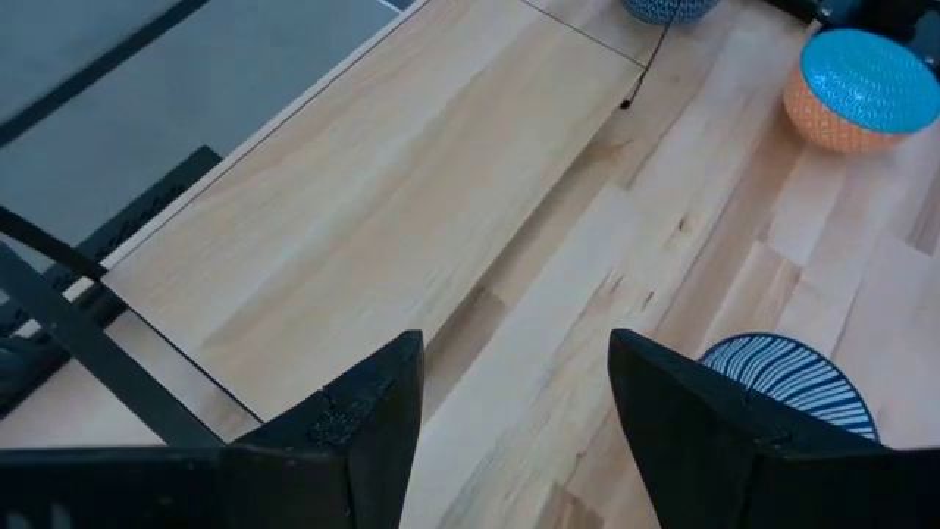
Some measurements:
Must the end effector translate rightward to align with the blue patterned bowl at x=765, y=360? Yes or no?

Yes

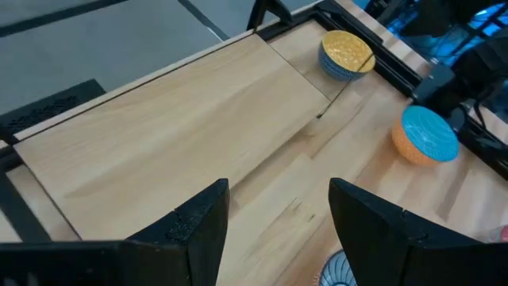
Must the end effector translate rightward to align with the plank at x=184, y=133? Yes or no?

No

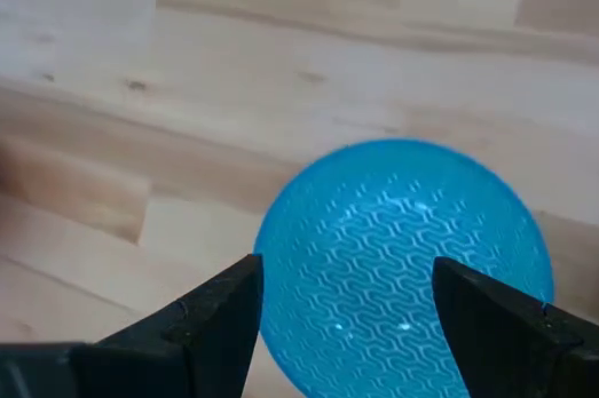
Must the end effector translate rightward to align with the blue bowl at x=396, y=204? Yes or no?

Yes

